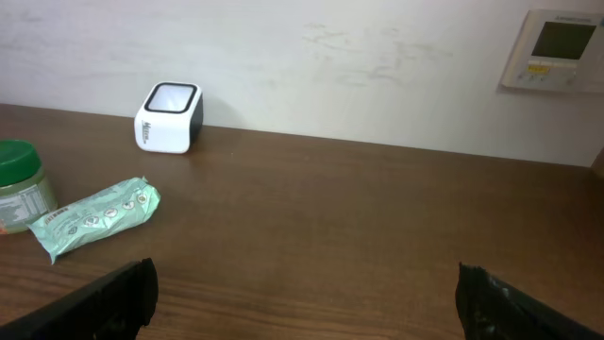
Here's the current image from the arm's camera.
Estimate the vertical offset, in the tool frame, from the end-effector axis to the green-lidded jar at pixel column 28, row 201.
Move the gripper 9.4 centimetres down.
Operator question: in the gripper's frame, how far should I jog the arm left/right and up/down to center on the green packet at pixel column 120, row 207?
Move the gripper 19.8 centimetres to the left and 10.5 centimetres down.
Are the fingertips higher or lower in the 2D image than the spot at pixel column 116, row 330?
The fingertips are higher in the 2D image.
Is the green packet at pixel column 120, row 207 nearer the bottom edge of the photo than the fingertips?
Nope.
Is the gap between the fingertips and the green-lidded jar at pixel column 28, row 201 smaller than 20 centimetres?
Nope
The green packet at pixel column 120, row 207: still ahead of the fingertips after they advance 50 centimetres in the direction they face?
Nope
